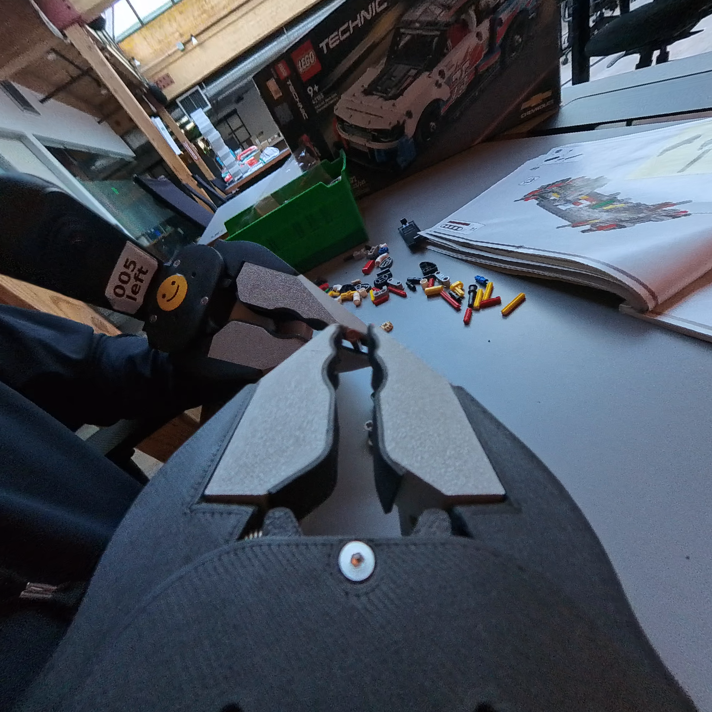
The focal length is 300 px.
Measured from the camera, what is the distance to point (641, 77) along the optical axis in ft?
1.363

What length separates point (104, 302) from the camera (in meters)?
0.171

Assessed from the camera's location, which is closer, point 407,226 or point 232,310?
point 232,310

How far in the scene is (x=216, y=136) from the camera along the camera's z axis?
3399mm

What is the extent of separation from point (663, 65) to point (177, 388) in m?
0.767

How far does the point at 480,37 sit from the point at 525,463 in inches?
25.42

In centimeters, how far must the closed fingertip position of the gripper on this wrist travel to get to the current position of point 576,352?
13.6

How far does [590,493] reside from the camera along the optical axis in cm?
13.1

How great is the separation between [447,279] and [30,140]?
5.496 meters

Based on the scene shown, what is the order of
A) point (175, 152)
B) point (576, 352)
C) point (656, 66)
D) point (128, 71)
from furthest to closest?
point (128, 71), point (175, 152), point (656, 66), point (576, 352)

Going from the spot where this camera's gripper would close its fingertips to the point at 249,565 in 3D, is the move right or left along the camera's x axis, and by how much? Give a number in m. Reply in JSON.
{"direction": "left", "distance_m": 0.017}

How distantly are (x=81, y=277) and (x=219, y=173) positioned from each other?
19.804 ft

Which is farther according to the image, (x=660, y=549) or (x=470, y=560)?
(x=660, y=549)

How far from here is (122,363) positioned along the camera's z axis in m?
0.337

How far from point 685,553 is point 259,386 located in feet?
0.527

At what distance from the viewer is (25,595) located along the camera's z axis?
0.186 m

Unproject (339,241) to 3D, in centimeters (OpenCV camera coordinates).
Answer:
(-2.6, -17.5, 45.8)

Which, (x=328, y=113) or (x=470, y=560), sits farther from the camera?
(x=328, y=113)

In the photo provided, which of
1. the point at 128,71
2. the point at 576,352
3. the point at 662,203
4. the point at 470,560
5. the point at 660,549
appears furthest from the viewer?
the point at 128,71

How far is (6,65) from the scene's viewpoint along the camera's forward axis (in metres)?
3.265

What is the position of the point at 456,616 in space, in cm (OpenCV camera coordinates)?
(1.5, 3.8, 4.4)

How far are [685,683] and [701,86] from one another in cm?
53.3

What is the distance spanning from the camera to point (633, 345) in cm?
16.6

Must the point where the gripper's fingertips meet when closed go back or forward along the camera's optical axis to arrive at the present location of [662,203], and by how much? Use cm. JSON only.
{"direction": "forward", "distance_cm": 5.6}

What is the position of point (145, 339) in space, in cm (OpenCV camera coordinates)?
(-26.1, -2.1, 37.1)

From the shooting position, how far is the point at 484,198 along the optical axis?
0.369 m

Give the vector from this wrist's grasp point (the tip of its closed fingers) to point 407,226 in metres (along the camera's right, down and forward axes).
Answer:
(0.073, -0.168, 0.266)
